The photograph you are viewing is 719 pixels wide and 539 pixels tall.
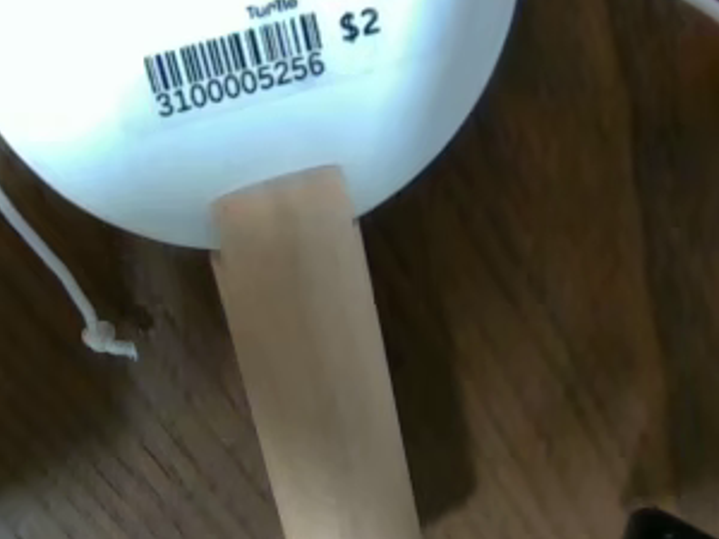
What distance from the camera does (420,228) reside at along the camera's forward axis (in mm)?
89

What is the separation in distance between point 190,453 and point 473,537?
0.135 feet

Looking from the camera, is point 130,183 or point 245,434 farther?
point 245,434

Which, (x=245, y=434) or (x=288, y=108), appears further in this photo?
(x=245, y=434)

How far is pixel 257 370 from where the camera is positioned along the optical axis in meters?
0.078

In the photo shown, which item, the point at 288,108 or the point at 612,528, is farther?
the point at 612,528

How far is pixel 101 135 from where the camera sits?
0.067 m

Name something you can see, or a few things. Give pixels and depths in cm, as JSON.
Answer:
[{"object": "white round drum toy", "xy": [221, 10], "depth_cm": 6.5}]

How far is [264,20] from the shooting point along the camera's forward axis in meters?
0.066

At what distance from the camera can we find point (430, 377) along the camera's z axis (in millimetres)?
97

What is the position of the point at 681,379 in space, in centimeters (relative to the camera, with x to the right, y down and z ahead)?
(4.0, 1.4, 10.5)

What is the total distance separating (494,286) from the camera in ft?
0.309

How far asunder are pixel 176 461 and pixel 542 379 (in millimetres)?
46

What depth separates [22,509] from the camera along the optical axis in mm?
93

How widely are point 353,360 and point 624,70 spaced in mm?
42

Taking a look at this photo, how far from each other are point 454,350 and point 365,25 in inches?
1.71

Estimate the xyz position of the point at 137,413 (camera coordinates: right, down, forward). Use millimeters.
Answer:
(-27, 17, 91)

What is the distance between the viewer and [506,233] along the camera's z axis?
0.092 metres
